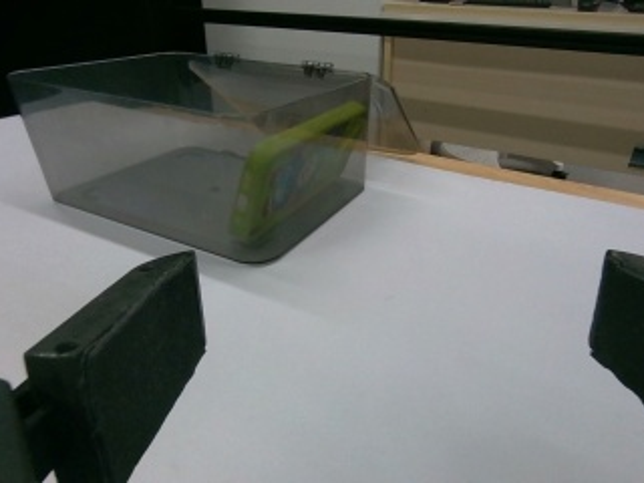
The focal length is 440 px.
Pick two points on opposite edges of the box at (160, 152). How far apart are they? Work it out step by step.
True size ≈ 25.6 cm
Edge pixels: (32, 143), (363, 168)
Size in the image = √((363 − 32)² + (168 − 143)²) = 332 px
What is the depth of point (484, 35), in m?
1.01
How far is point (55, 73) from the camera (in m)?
0.34
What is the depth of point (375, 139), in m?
0.48
